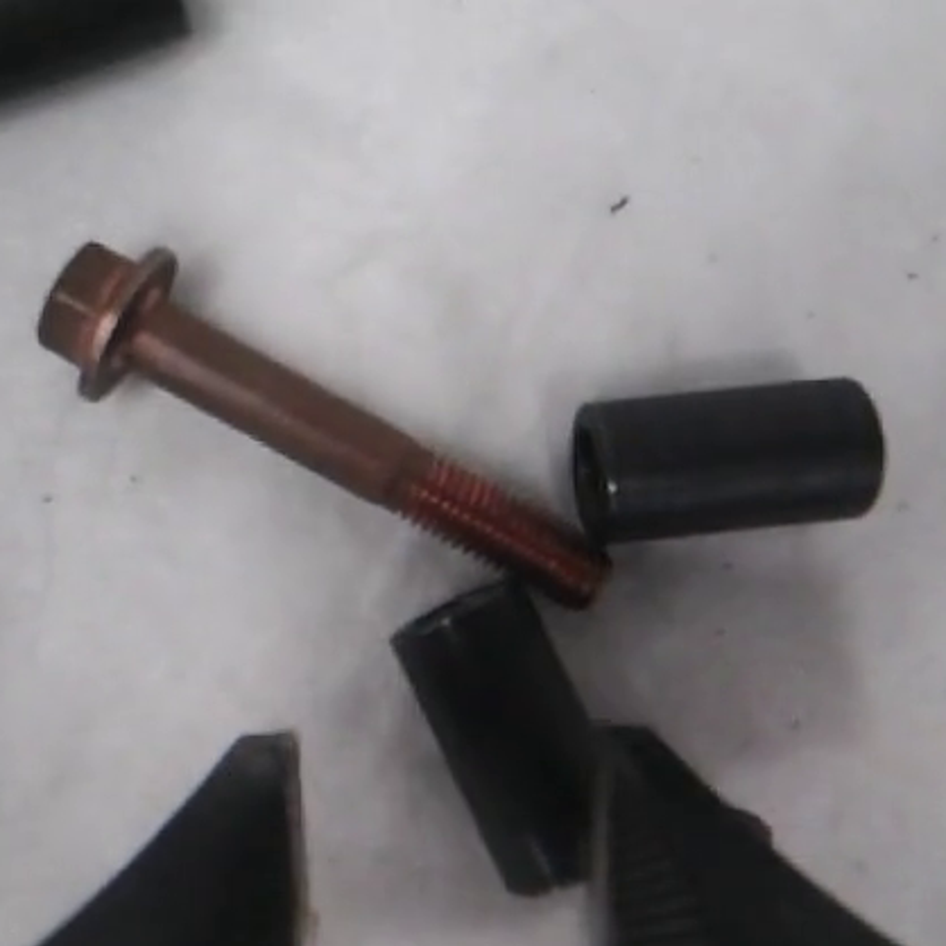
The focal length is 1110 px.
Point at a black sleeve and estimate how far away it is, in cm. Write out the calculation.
Location: (499, 734)
Endpoints: (449, 770), (582, 708)
Size in the image = √((582 - 449)² + (770 - 708)²) = 147 px
Real size ≈ 1.7 cm
Depth = focal length · real size / size in the image = 1110 · 1.7 / 147 = 12.8 cm
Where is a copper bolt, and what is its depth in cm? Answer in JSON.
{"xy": [297, 417], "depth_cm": 13.0}
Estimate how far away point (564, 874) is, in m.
0.127
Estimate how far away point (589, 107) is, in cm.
15.0
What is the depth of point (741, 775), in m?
0.149
